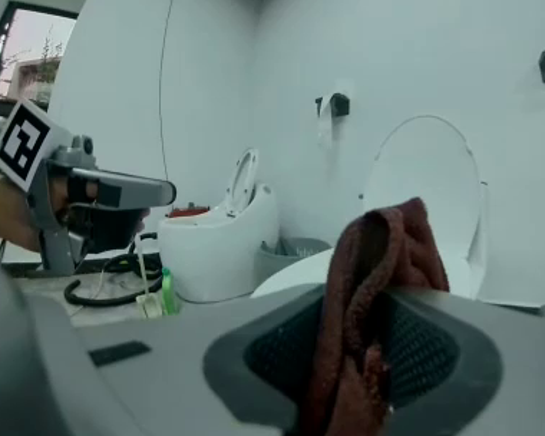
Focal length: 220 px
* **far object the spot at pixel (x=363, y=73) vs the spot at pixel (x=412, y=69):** the spot at pixel (x=363, y=73)
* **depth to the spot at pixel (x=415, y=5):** 0.615 meters
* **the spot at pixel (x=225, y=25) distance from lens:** 1.664 meters
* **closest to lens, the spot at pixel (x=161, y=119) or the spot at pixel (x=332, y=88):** the spot at pixel (x=332, y=88)
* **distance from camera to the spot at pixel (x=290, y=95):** 1.455 meters
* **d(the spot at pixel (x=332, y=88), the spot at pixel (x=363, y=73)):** 0.234 meters
